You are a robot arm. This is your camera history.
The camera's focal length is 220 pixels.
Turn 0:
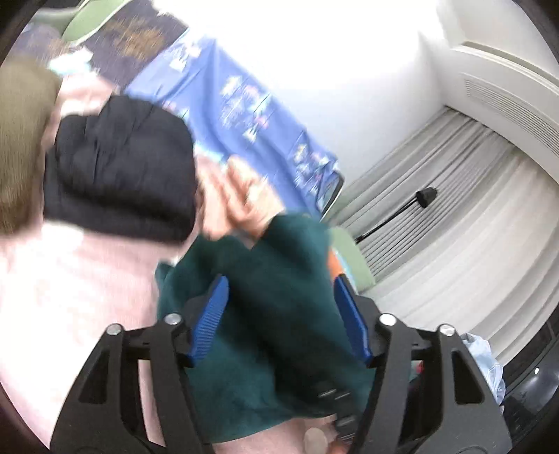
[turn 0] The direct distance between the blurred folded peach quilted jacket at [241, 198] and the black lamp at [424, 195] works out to 132.5 cm.
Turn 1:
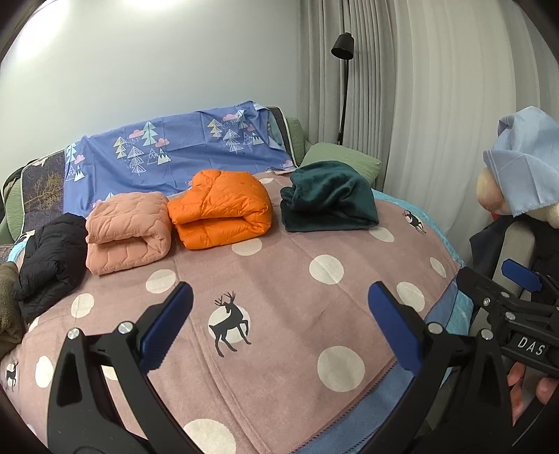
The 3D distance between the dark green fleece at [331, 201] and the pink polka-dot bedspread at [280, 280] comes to 21.6 cm.
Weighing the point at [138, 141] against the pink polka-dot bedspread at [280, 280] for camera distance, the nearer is the pink polka-dot bedspread at [280, 280].
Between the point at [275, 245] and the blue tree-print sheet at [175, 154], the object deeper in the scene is the blue tree-print sheet at [175, 154].
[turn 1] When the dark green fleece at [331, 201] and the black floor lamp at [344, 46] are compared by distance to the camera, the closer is the dark green fleece.
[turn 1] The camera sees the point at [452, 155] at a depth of 73.3 cm.
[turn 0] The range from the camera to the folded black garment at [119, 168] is 19.9 cm.
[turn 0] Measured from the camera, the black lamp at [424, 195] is 120.6 cm away.
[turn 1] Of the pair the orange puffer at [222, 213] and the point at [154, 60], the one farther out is the point at [154, 60].
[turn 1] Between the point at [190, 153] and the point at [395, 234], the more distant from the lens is the point at [190, 153].
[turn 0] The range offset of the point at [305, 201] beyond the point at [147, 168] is 122.1 cm.
